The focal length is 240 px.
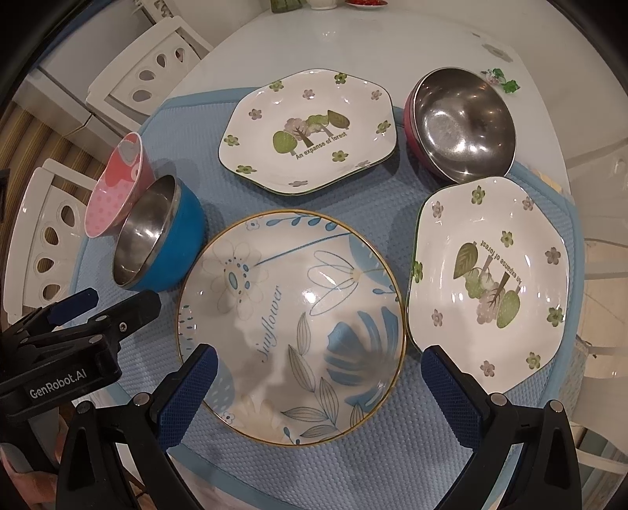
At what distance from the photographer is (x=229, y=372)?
201 millimetres

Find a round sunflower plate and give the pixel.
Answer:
(290, 325)

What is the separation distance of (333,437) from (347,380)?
0.05 meters

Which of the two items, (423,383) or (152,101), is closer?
(423,383)

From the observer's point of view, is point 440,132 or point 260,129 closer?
point 440,132

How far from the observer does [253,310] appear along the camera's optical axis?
211mm

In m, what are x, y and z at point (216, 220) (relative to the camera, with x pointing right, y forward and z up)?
(-0.106, 0.241, 0.059)

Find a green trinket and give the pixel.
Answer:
[502,80]

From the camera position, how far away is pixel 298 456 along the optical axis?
17.9 cm

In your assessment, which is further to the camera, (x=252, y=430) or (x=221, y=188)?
(x=221, y=188)

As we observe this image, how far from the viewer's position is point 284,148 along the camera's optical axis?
243 millimetres

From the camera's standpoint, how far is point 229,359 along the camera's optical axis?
20.4 centimetres

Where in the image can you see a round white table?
(353, 51)

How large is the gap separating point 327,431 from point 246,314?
0.409ft

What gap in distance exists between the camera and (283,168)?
237 mm

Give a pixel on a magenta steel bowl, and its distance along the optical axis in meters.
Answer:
(459, 125), 0.182 meters

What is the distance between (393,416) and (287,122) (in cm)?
32.8

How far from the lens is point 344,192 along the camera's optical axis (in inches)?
8.63

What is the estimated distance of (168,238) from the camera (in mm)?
167

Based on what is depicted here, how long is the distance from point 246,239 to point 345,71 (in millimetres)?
296

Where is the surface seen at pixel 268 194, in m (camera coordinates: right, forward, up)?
(-0.047, 0.234, 0.082)

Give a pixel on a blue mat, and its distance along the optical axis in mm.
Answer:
(392, 439), 166 mm

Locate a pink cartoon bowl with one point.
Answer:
(117,188)
